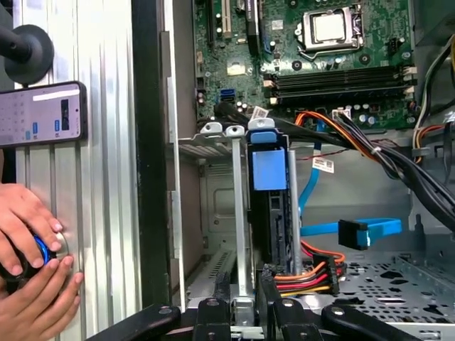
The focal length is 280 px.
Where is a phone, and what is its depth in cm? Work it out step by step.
Position in the image: (43, 114)
Edges: (39, 86), (45, 143)
Span in pixels = √((45 − 39)² + (143 − 86)²) = 57 px
Real span ≈ 7.8 cm
Distance from the camera = focal length × real span ÷ span in pixels = 280 × 7.8 ÷ 57 = 38.3 cm
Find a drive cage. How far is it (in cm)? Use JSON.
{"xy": [239, 213], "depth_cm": 19.2}
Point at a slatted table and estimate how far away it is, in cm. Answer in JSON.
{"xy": [107, 142], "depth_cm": 37.4}
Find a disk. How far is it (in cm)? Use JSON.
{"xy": [268, 170], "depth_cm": 18.8}
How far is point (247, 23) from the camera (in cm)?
26.5
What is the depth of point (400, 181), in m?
0.323
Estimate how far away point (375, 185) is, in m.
0.327
